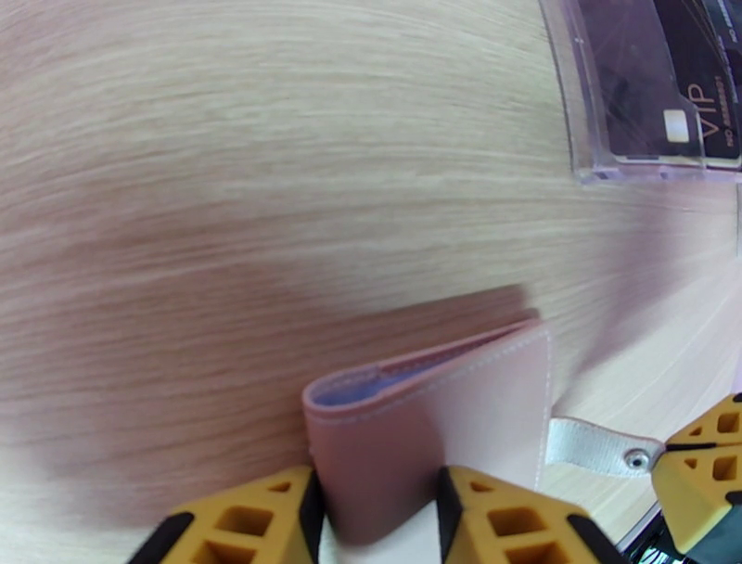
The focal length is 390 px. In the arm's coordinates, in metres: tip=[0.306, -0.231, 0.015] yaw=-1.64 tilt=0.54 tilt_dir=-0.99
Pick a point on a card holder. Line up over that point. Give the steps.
Card holder: pixel (444, 407)
Going straight down, the gripper lands at: (382, 480)
Error right in the picture ≈ 0.013 m
Error up in the picture ≈ 0.022 m
Picture right, in the arm's axes = (cos(yaw), sin(yaw)) = (cos(-1.64), sin(-1.64)) = (-0.069, -0.998)
Picture up, in the arm's axes = (-sin(yaw), cos(yaw)) = (0.998, -0.069)
Move = error right × picture right + error up × picture up = 0.013 × (-0.069, -0.998) + 0.022 × (0.998, -0.069) = (0.021, -0.014) m
New position = tip + move = (0.306, -0.231) + (0.021, -0.014) = (0.327, -0.245) m
Length of the move = √(0.021² + (-0.014)²) = 0.025 m
Already lined up (within 0.02 m)? 0.025 ≥ 0.02, so no
